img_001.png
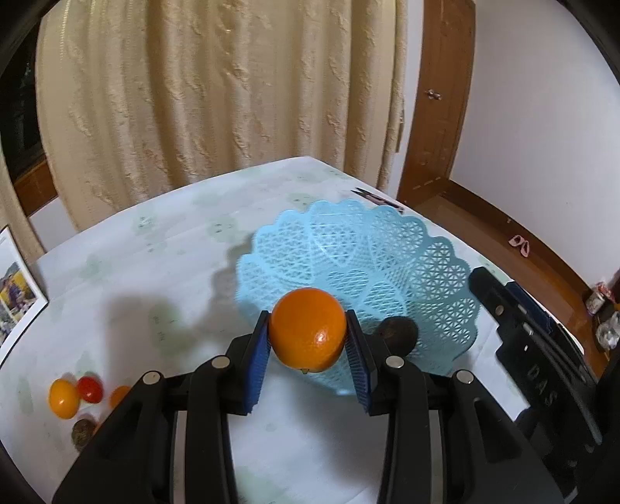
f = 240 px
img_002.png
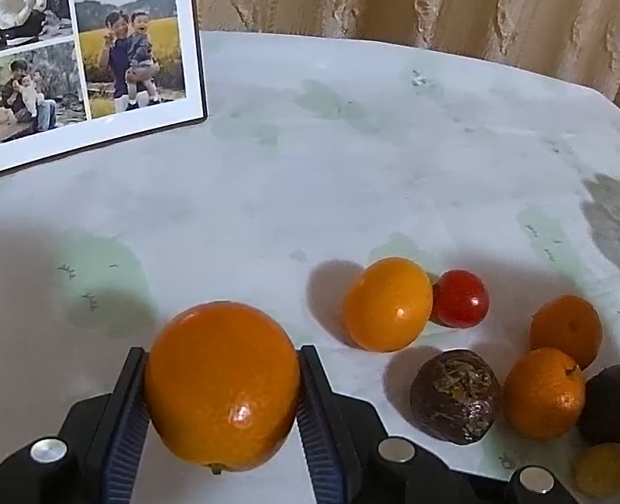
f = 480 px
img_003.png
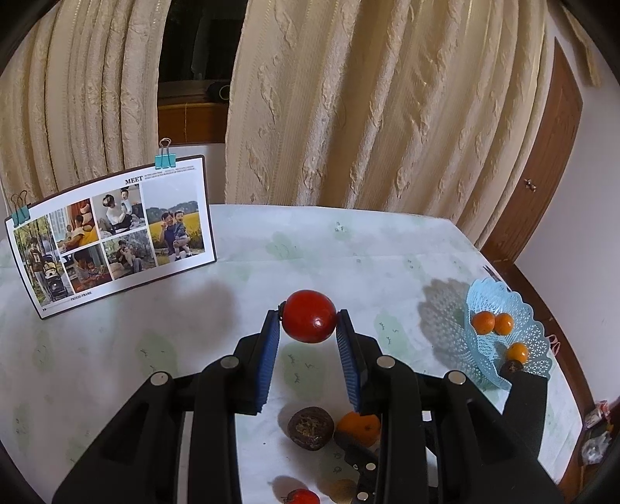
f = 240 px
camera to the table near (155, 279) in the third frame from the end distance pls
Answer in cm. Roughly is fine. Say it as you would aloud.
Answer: twenty-four centimetres
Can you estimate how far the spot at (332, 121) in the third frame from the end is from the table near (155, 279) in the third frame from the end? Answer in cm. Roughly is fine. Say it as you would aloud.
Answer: seventy-three centimetres
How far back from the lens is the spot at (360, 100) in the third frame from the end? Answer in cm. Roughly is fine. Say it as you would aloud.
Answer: seventy-one centimetres
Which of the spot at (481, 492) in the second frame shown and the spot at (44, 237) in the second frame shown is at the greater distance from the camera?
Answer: the spot at (44, 237) in the second frame shown
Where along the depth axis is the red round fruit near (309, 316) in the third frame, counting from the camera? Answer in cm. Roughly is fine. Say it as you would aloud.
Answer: eleven centimetres
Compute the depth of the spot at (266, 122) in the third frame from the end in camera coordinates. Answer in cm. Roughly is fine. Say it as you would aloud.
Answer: sixty-six centimetres
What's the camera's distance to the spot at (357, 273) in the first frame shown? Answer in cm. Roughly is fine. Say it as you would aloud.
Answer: twenty-six centimetres
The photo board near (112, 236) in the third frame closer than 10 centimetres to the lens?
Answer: no
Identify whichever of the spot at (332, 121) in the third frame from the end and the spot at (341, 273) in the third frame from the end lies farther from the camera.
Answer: the spot at (332, 121) in the third frame from the end
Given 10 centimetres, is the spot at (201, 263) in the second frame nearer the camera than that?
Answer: no
